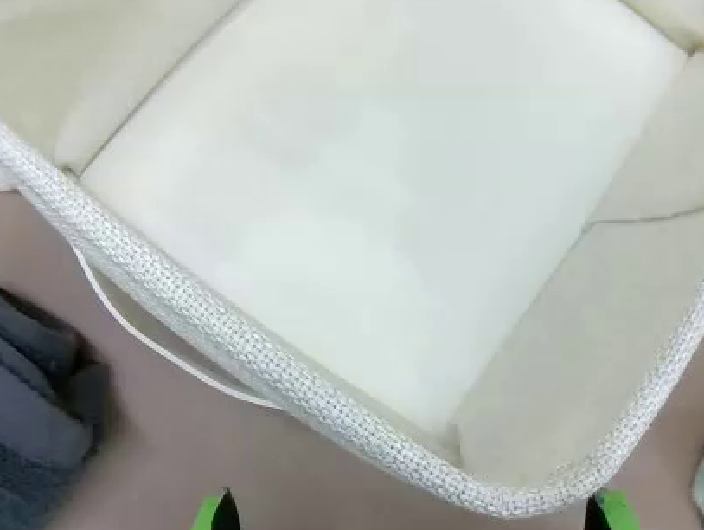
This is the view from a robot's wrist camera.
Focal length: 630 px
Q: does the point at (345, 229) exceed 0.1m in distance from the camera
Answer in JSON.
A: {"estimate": true}
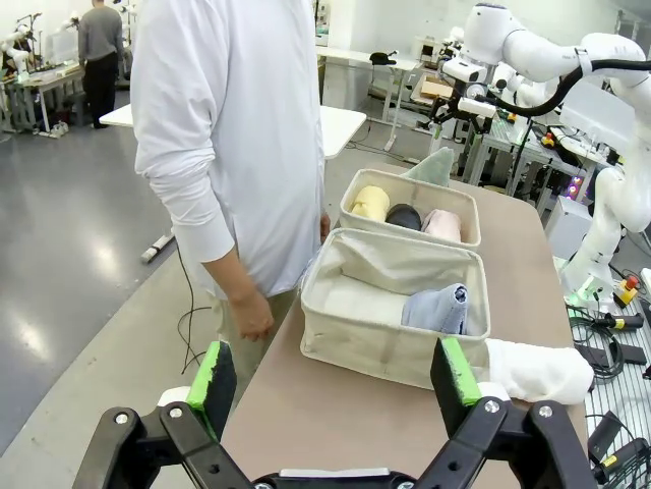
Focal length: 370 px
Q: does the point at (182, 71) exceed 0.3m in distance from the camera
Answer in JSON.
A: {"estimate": true}
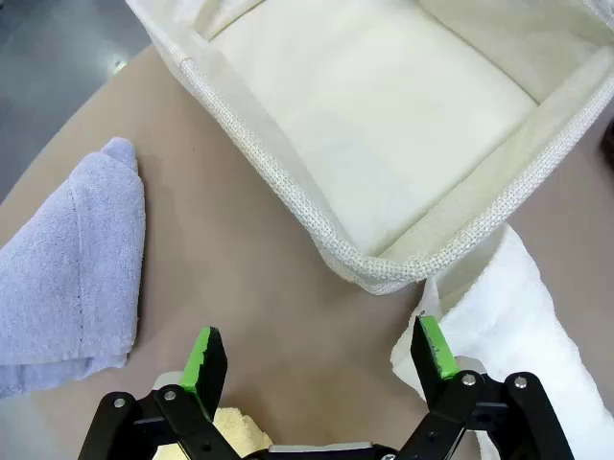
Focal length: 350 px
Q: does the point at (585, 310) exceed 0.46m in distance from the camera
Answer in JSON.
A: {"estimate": false}
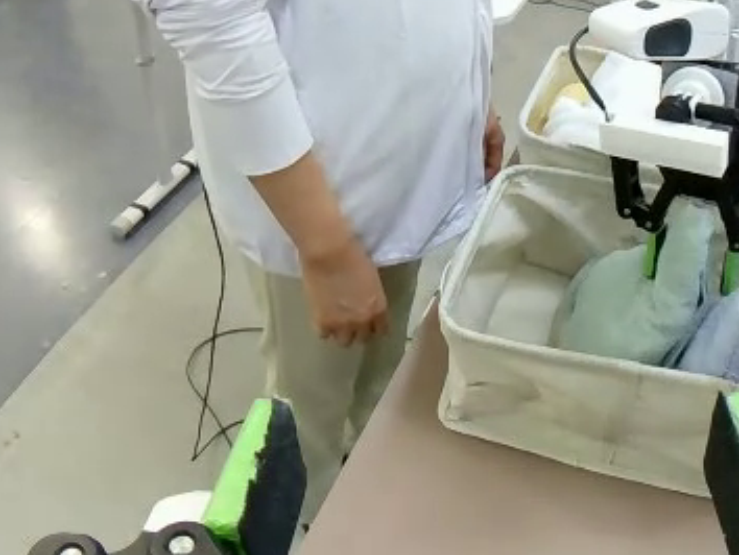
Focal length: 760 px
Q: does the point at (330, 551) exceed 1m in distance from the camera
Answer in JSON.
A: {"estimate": false}
